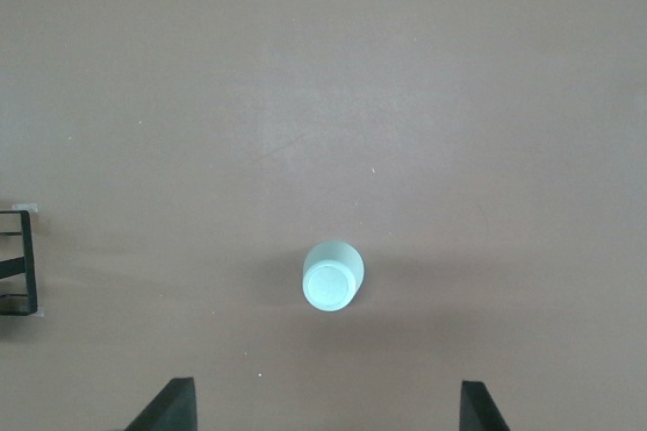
Does the light blue cup appear on the left or right relative to the tool tip? Tell me briefly.
The light blue cup? left.

